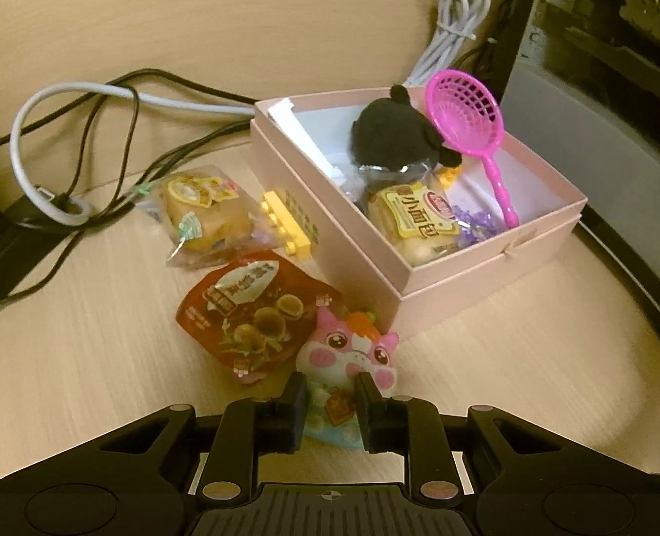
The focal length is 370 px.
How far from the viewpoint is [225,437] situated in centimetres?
7.7

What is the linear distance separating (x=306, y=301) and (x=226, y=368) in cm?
5.7

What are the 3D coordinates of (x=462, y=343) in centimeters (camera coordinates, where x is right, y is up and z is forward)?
(8.3, -4.6, 21.8)

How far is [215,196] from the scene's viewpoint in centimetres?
22.7

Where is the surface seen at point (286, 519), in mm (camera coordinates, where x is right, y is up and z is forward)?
(-7, -42, 52)

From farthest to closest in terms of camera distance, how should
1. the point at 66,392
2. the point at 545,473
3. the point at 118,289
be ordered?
the point at 118,289, the point at 66,392, the point at 545,473

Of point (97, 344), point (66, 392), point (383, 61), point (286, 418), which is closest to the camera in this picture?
point (286, 418)

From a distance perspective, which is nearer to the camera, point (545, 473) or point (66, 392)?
point (545, 473)

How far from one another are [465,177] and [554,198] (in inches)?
3.79

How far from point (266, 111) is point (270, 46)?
0.268 feet

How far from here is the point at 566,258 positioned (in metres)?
0.292

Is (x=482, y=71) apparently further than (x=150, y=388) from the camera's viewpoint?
Yes

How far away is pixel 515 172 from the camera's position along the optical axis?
0.293 meters

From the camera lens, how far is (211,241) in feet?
0.692

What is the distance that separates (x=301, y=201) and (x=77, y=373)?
0.174 metres

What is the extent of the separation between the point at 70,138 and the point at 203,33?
0.135m

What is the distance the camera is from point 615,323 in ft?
0.808

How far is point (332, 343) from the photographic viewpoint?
15.6 cm

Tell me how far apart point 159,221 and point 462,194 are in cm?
25.8

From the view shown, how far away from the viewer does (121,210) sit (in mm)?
257

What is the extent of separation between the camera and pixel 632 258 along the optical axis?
0.259 metres

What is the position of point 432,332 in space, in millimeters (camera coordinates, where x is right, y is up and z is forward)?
(63, -39, 221)
